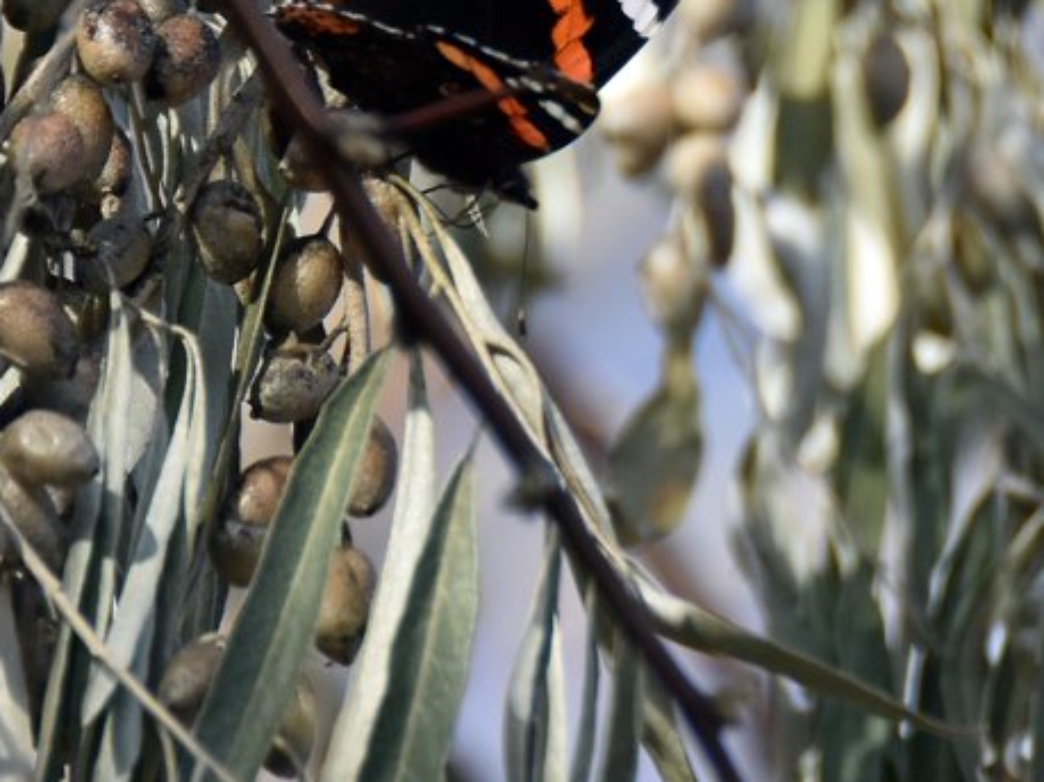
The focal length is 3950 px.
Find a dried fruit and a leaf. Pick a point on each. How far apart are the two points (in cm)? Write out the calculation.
Dried fruit: pixel (346, 605), depth ≈ 45.2 cm
Leaf: pixel (417, 719), depth ≈ 43.8 cm
Gap in the image plane ≈ 1.3 cm
Depth gap = 45.2 - 43.8 = 1.4 cm
Straight-line distance = √(gap in the image plane² + depth gap²) = √(1.3² + 1.4²) = 1.9 cm
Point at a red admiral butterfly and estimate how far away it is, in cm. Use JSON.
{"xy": [490, 23], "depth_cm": 52.7}
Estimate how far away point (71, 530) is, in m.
0.44
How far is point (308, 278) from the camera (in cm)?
44.9
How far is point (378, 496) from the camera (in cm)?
45.4
